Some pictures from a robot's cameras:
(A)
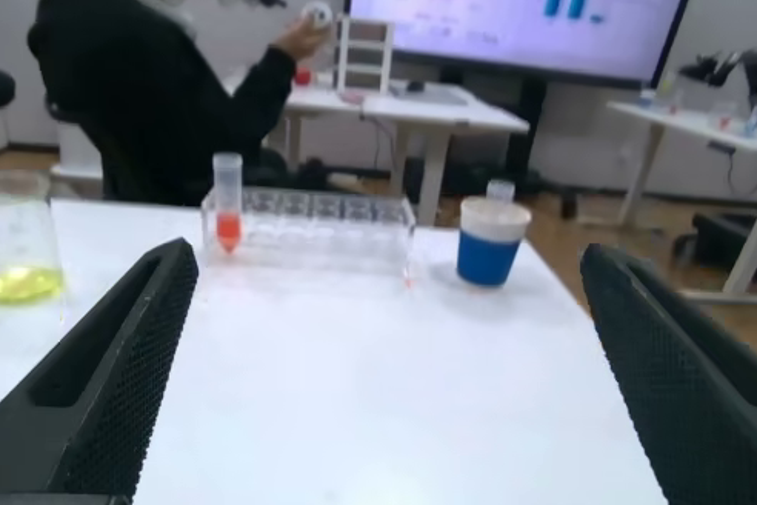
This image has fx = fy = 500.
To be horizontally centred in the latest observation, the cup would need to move left.
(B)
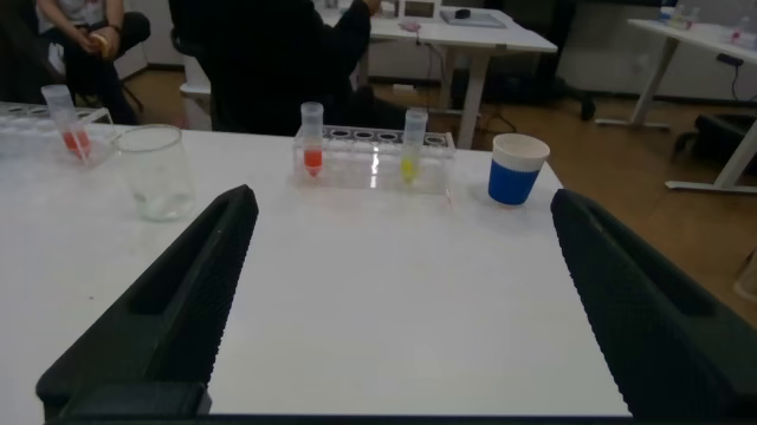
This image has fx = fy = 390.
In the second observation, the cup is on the right.
